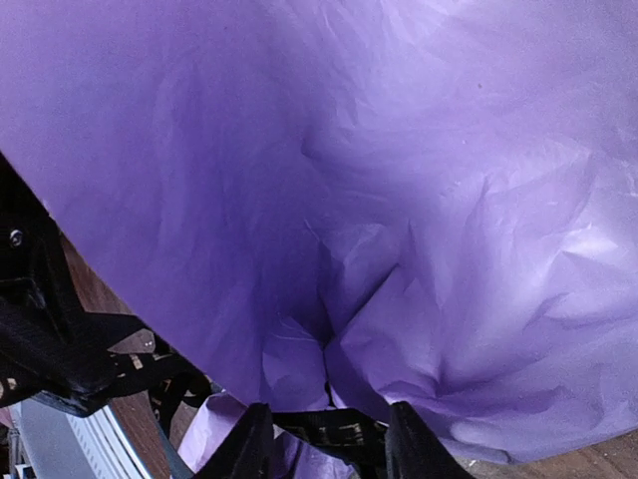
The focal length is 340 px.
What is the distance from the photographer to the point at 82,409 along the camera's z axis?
0.07m

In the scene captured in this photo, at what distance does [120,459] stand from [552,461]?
40.0 centimetres

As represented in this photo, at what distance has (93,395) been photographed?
0.07m

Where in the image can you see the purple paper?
(379,150)

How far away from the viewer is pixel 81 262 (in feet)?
1.17

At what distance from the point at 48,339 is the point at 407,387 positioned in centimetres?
10.4

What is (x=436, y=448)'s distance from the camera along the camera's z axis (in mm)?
64

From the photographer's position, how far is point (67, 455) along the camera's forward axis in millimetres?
336

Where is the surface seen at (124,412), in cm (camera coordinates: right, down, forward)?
(-20.7, 18.2, 27.6)

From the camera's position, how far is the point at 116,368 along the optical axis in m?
0.08

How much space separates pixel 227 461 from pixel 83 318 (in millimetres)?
60

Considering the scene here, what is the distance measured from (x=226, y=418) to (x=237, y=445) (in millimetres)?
78

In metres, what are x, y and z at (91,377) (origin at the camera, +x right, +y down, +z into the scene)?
(-0.061, 0.036, 0.068)

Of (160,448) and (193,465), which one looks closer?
(193,465)

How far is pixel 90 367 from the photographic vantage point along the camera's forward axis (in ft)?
0.23

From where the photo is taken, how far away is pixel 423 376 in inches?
3.74
